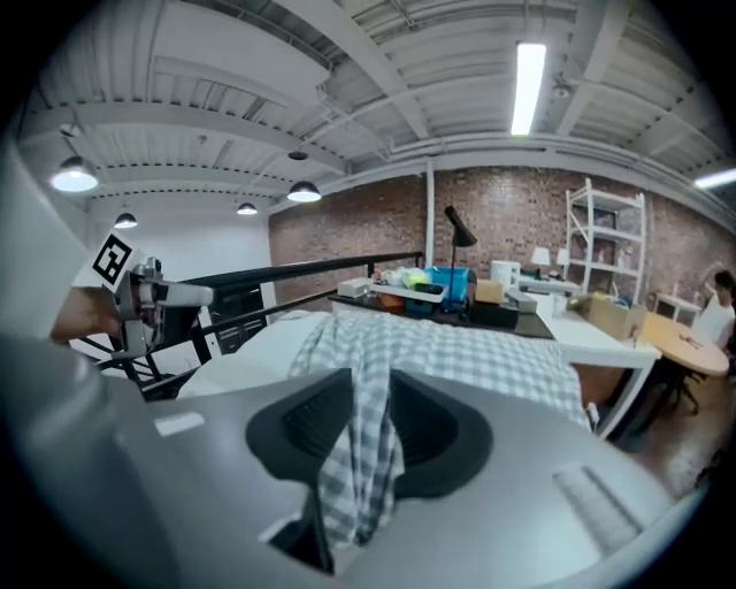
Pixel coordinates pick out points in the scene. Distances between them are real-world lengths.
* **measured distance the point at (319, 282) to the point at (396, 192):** 301.7 cm
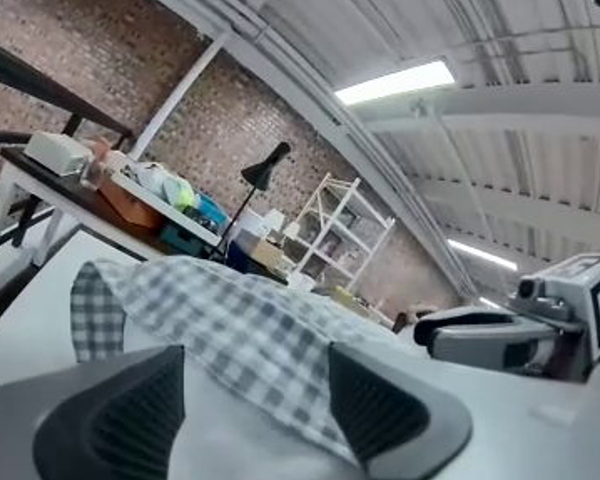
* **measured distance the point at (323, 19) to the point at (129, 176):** 255.5 cm
